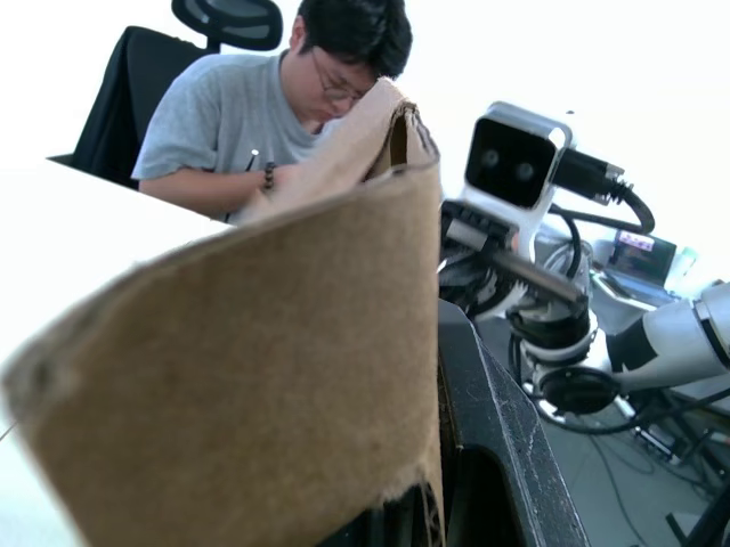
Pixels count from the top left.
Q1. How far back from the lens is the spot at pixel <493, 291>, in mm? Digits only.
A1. 225

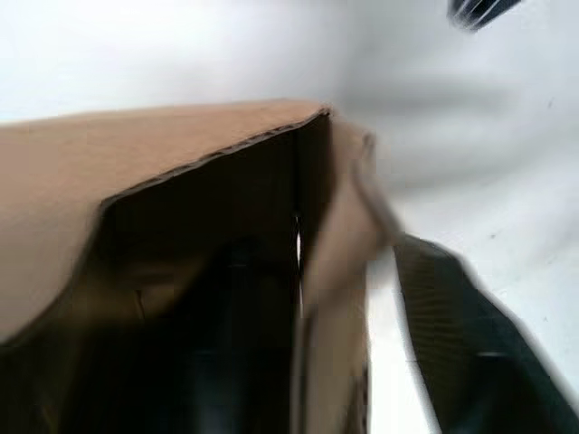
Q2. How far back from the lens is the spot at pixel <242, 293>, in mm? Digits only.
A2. 62

